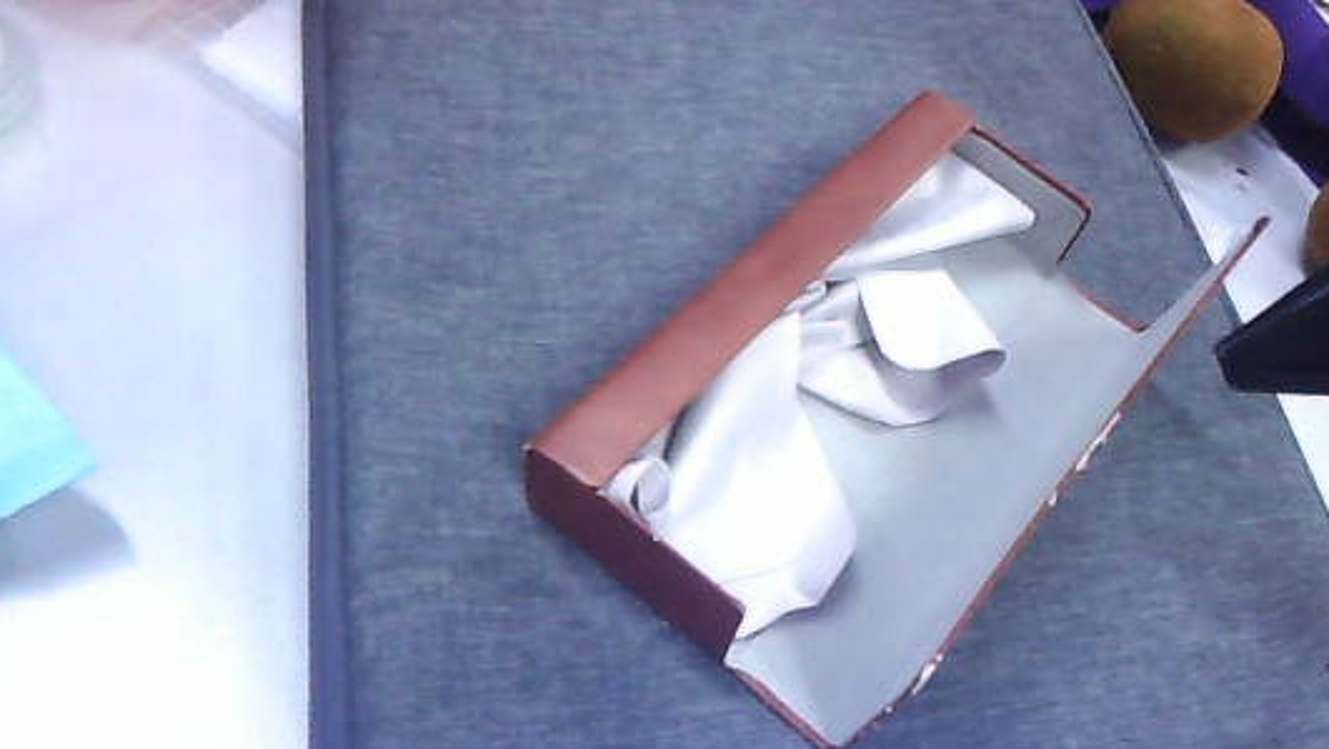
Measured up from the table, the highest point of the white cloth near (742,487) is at 2.1 inches.
